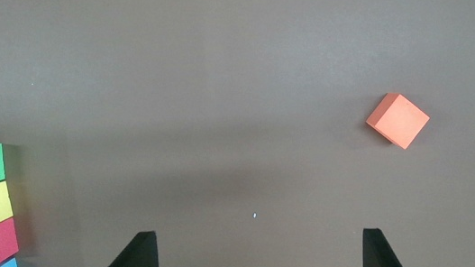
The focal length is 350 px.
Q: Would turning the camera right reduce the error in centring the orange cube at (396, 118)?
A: yes
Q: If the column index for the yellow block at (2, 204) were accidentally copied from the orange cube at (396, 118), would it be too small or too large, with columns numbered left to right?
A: too large
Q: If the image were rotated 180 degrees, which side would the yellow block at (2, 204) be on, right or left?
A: right
